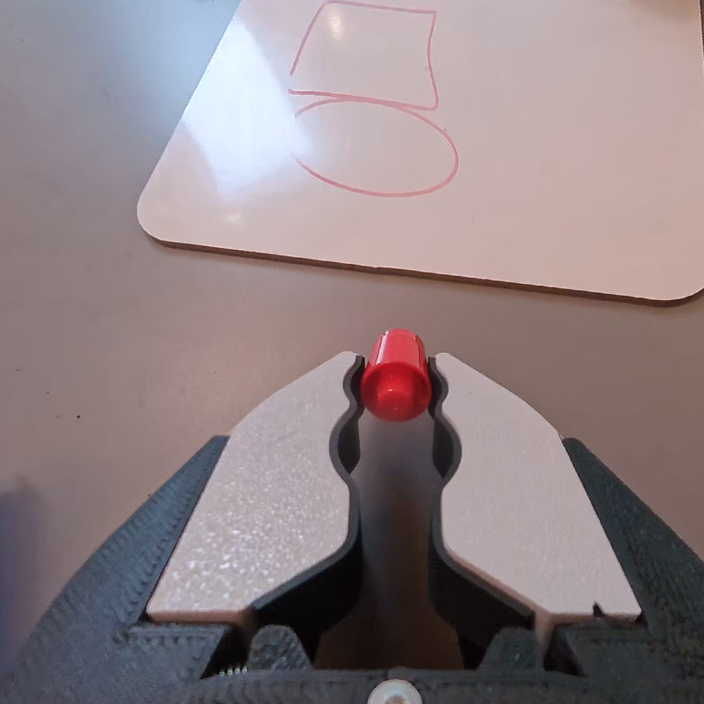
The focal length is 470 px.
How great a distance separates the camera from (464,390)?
0.350ft

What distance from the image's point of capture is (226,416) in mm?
165

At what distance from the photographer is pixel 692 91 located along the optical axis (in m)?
0.200

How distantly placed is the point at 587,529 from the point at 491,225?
13.9cm

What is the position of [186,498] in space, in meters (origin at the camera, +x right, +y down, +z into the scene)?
(-0.028, 0.026, 0.082)

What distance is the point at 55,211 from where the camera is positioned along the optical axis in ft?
0.729

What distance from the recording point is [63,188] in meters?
0.228

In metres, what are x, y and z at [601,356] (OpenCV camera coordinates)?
(0.087, 0.003, 0.153)

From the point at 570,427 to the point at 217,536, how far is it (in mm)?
116

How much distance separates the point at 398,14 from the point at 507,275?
0.546 feet

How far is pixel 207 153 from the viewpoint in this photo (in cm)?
22.5

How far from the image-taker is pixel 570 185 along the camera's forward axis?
0.612 feet

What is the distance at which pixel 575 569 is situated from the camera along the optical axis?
0.063 metres

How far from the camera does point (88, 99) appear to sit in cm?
25.5

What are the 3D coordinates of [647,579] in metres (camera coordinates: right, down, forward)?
(0.043, 0.033, 0.061)
